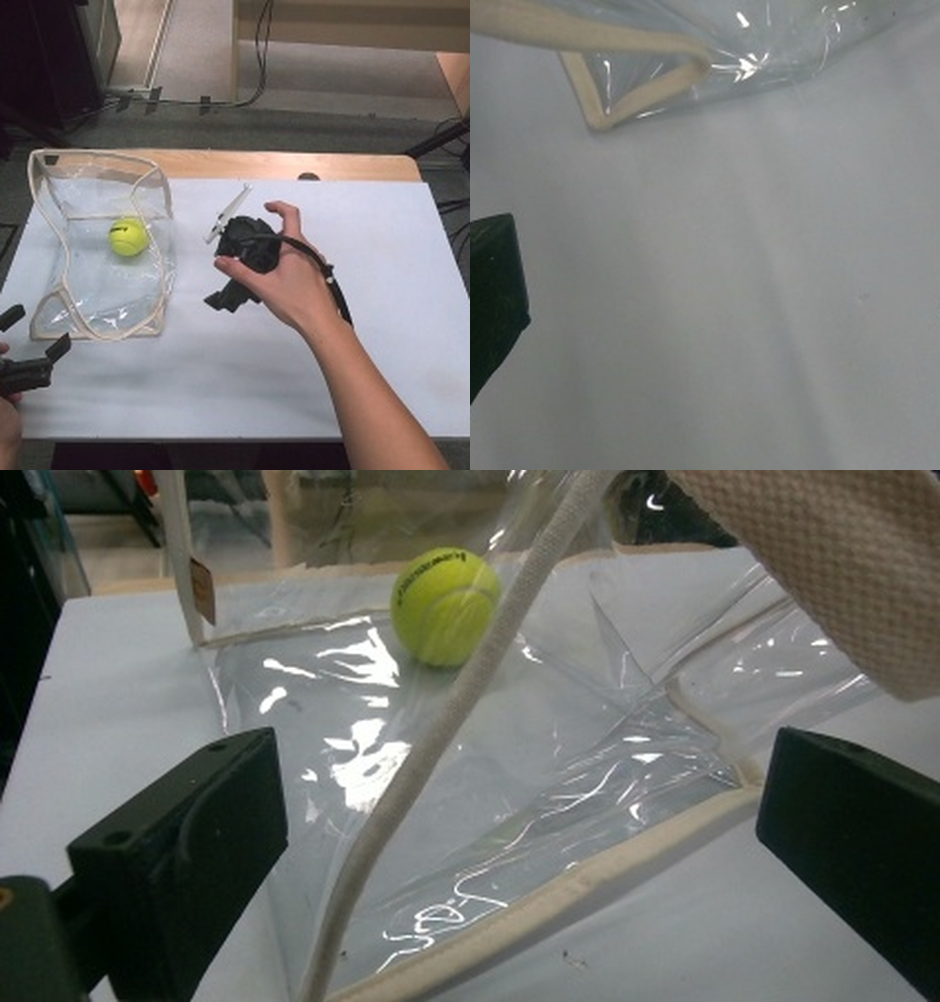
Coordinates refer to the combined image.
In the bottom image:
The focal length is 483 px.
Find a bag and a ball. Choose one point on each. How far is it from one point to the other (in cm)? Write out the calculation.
Bag: at (532, 803), depth ≈ 20.4 cm
Ball: at (444, 603), depth ≈ 25.9 cm
Gap in the image plane ≈ 10.7 cm
Depth gap = 25.9 − 20.4 = 5.5 cm
Total distance = √(gap in the image plane² + depth gap²) = √(10.7² + 5.5²) = 12.0 cm
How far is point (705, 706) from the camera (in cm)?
28.9
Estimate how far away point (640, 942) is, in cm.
15.3
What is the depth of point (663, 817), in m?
0.20
